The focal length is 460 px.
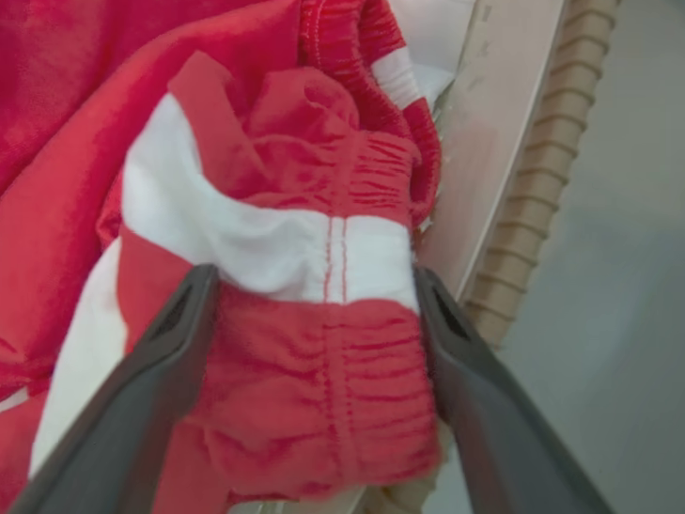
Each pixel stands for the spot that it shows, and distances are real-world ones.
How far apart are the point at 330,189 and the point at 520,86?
0.057 metres

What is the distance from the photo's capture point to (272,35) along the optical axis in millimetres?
129

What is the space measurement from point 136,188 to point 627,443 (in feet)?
0.960

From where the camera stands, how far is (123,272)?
0.105m

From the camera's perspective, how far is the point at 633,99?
11.22 inches

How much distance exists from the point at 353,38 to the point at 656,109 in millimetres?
242

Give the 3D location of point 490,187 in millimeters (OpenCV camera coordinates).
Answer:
(37, -17, 118)

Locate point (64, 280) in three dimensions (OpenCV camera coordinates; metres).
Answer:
(-0.072, 0.006, 0.112)

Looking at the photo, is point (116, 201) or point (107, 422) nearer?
point (107, 422)

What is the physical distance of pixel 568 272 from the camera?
27.3 centimetres

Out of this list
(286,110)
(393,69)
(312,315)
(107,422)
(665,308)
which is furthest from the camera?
(665,308)

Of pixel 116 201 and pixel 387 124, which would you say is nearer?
pixel 116 201

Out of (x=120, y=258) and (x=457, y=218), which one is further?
(x=457, y=218)

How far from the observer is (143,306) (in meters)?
0.103

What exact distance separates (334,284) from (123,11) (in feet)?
0.359

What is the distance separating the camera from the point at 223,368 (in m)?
0.099

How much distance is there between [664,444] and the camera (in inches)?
10.65

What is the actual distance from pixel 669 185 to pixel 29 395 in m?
0.337

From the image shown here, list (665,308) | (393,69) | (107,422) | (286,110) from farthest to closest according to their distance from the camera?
1. (665,308)
2. (393,69)
3. (286,110)
4. (107,422)

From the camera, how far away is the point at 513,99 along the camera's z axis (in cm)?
12.2

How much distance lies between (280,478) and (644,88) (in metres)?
0.309

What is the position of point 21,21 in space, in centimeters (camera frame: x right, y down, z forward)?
(-9.3, -6.9, 12.2)

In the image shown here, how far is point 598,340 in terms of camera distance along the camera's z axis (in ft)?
0.896
